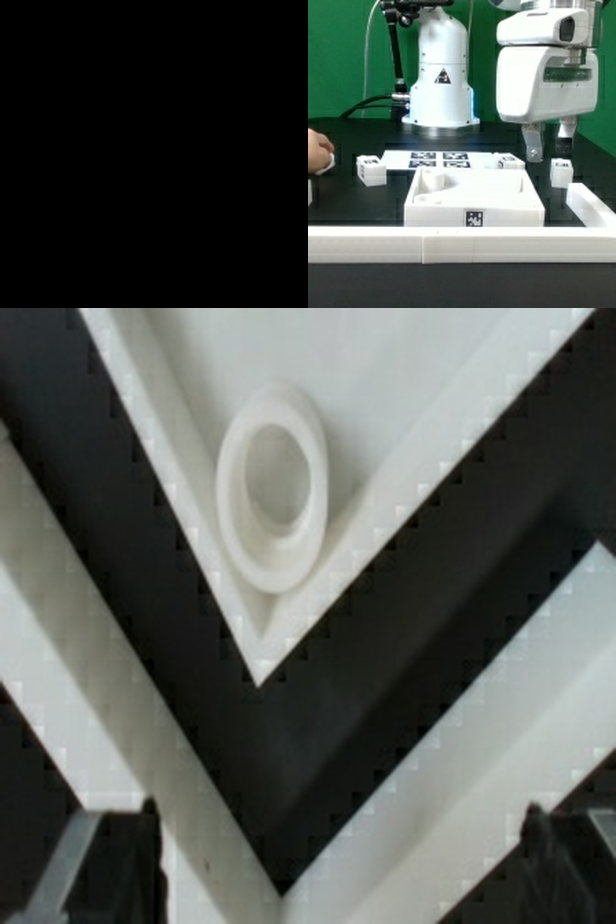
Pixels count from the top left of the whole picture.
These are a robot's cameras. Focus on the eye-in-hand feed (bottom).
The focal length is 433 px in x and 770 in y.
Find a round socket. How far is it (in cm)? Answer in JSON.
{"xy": [276, 496], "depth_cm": 15.5}
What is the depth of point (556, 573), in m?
0.16
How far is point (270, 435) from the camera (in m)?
0.15
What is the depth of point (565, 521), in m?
0.15
